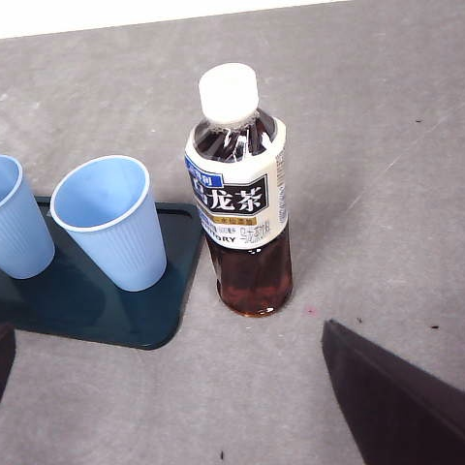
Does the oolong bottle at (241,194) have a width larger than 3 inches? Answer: No
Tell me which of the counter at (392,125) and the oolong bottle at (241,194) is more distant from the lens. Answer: The counter, I'd say.
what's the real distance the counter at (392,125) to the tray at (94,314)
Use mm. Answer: Roughly 368 millimetres.
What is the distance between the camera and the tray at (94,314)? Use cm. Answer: Depth: 40 centimetres.
